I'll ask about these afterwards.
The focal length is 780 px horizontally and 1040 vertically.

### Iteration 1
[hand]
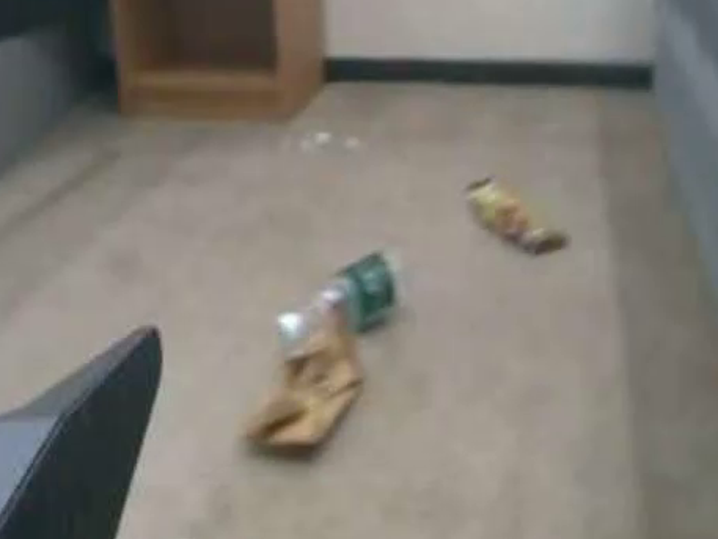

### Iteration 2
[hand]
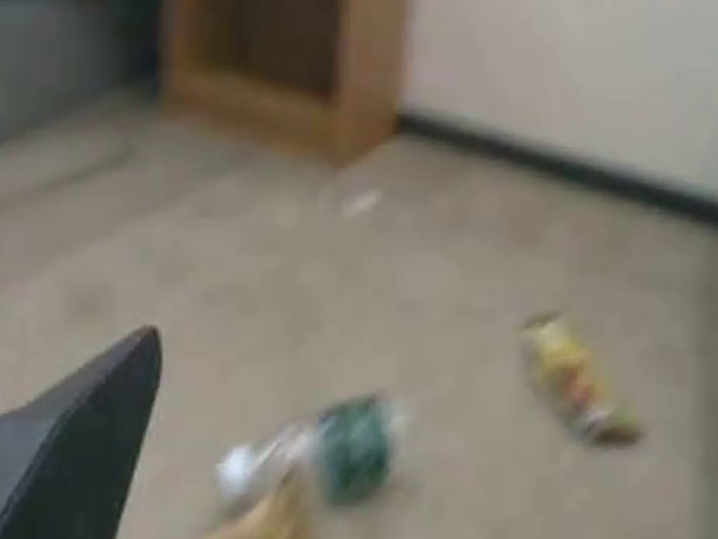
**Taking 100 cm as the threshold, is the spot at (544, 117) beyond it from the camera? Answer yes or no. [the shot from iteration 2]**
yes

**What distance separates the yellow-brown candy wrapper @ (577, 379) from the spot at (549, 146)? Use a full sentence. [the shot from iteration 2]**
The estimated distance from the spot at (549, 146) to the yellow-brown candy wrapper @ (577, 379) is 80 cm.

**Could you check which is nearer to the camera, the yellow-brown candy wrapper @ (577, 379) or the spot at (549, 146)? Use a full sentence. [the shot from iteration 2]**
Out of the yellow-brown candy wrapper @ (577, 379) and the spot at (549, 146), closest to the camera is the yellow-brown candy wrapper @ (577, 379).

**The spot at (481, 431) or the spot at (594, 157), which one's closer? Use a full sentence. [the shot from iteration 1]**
Between the spot at (481, 431) and the spot at (594, 157), the nearer to the camera turns out to be the spot at (481, 431).

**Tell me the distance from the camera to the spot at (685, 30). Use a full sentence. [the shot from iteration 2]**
The camera is separated from the spot at (685, 30) by 148 cm.

